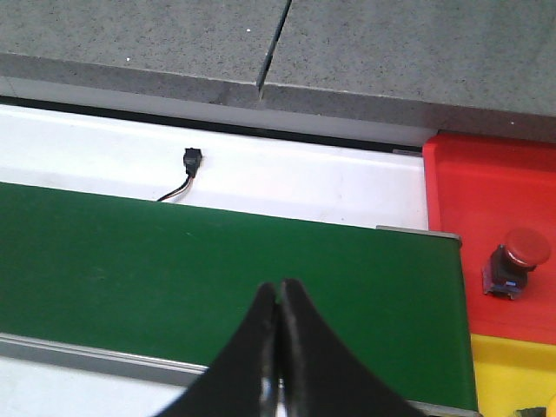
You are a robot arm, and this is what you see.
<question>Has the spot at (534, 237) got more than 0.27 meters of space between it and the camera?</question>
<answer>yes</answer>
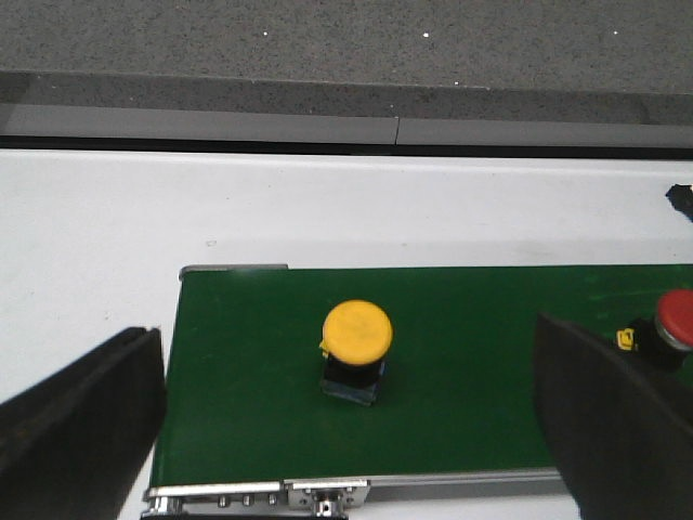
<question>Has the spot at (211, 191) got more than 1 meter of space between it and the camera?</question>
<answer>no</answer>
